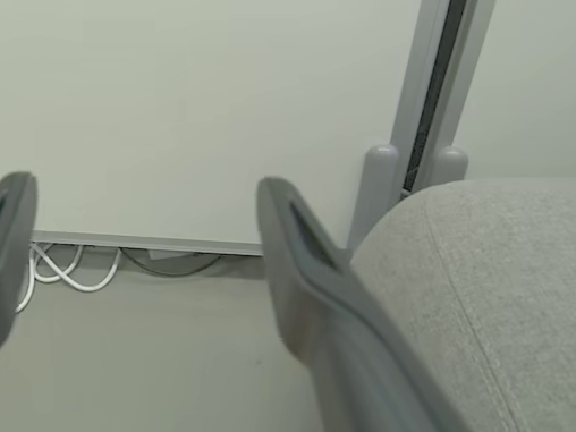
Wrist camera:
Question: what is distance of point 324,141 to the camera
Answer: ~0.717 m

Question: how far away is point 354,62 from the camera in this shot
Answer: ~0.661 m

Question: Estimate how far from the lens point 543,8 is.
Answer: ~0.651 m

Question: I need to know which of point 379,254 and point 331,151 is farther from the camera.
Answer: point 331,151

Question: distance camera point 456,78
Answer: ~0.691 m

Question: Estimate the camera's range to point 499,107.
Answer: ~0.717 m

